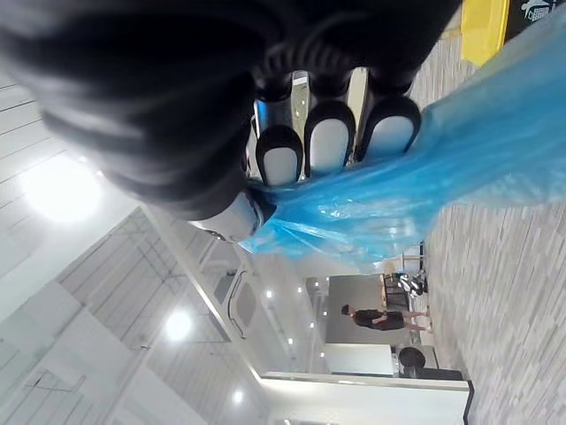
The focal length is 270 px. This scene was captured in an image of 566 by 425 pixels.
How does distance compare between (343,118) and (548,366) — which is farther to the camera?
(548,366)

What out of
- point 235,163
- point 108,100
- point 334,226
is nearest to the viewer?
point 108,100

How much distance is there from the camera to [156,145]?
53 millimetres

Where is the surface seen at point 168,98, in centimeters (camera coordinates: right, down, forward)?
(-1.9, -2.2, 4.8)

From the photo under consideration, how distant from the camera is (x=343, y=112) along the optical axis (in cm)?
8.7

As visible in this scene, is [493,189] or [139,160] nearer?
[139,160]

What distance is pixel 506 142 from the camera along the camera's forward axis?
0.084 metres

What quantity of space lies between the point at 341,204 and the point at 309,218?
0.045ft

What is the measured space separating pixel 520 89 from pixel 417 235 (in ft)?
0.184

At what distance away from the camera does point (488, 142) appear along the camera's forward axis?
0.086m

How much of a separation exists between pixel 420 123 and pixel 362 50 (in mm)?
39

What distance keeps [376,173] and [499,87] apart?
4.5cm

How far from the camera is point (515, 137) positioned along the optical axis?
0.083m

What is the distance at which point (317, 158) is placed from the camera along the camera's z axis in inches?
3.74

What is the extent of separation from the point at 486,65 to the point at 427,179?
0.145 ft

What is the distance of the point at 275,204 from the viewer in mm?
103

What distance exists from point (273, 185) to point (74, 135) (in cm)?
6.1

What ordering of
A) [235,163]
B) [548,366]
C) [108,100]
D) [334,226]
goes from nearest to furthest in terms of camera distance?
[108,100], [235,163], [334,226], [548,366]

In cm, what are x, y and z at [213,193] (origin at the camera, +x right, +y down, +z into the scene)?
(-1.7, -0.8, 7.3)

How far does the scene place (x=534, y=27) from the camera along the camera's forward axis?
86mm

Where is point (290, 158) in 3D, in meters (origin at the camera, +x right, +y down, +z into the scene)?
(0.005, -0.022, 0.093)

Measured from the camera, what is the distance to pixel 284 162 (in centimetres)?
9.4

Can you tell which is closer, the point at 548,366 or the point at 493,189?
the point at 493,189
